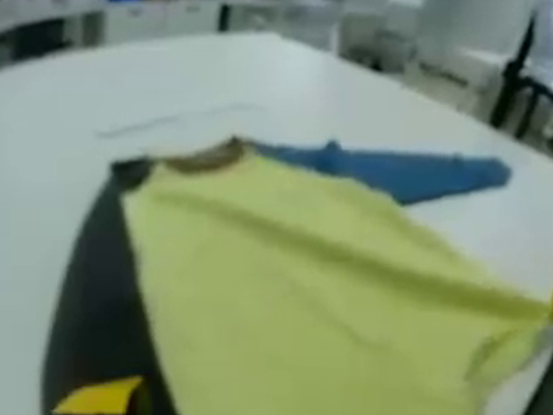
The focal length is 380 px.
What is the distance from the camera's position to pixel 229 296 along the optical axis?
0.288 m

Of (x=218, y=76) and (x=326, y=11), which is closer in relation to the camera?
(x=218, y=76)

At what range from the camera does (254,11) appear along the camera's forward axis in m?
2.726

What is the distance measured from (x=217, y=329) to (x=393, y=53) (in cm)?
346.4

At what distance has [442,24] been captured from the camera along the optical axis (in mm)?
4454

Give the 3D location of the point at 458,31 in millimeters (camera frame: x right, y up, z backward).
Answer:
(2293, 2410, -4317)

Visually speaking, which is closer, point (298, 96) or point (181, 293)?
point (181, 293)

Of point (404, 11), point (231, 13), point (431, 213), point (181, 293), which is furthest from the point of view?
point (404, 11)

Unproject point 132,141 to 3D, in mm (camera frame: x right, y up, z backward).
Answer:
(-202, 89, -497)

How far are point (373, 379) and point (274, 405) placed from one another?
0.071 m

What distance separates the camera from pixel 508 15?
3.726 metres

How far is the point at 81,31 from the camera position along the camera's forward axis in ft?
8.423

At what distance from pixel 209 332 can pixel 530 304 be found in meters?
0.283

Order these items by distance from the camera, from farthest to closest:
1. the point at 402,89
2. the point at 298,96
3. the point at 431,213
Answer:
the point at 402,89 → the point at 298,96 → the point at 431,213

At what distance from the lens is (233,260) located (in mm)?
322

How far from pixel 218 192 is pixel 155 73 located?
0.485 metres

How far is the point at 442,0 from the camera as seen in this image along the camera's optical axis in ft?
14.205

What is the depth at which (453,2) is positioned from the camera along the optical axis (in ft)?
13.871

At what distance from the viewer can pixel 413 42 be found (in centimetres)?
315.0

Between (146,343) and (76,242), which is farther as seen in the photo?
(76,242)

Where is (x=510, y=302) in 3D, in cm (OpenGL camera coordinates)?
(20.9, -8.7, -29.2)

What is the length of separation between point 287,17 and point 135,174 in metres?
2.161

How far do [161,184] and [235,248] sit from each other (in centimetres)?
12.7
